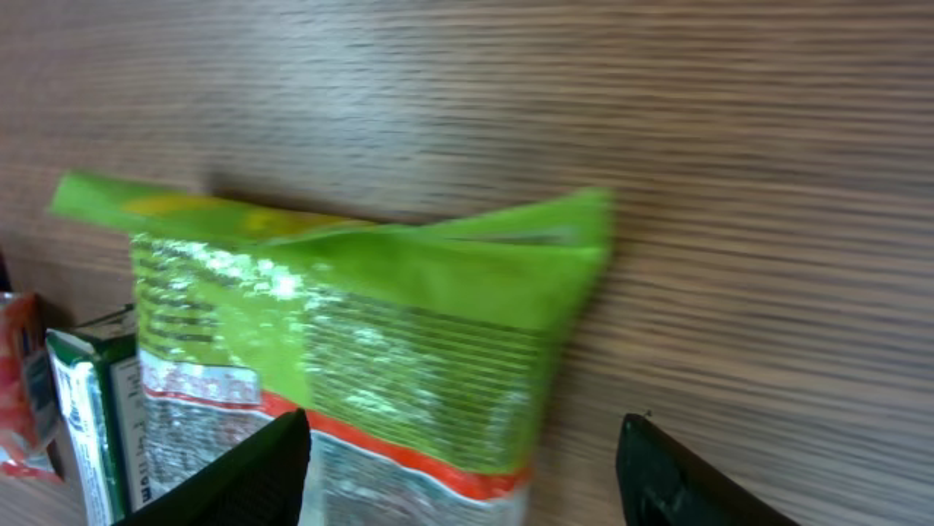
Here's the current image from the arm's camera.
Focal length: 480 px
> To line the hand up with the bright green snack bag at [390, 326], how far left or right, and how far up or down in mm? Use signs: + is right and up.
[-17, +10]
> how far till the fingertips are even with the bright green snack bag at [390, 326]
(Unit: mm)
25
> My fingers vs the packet at [26, 392]: how far apart, left to right in mm? Count right as positive.
-191
> How far ahead of the fingertips, in the direction they point, is the packet at [26, 392] in mm?
90
